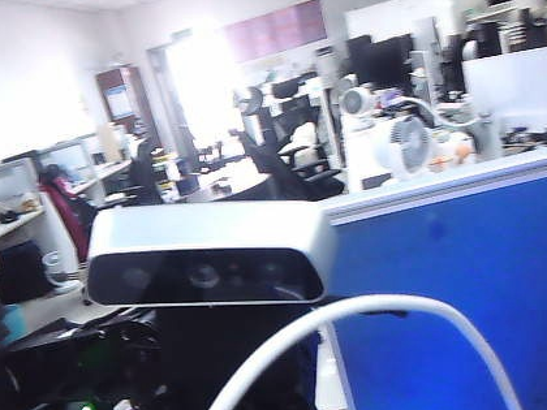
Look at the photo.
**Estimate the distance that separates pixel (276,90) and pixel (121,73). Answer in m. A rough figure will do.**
2.3 meters

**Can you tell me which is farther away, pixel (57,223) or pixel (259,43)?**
Pixel (259,43)

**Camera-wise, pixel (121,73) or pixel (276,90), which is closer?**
Pixel (276,90)

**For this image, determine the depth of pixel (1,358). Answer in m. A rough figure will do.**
0.5 meters

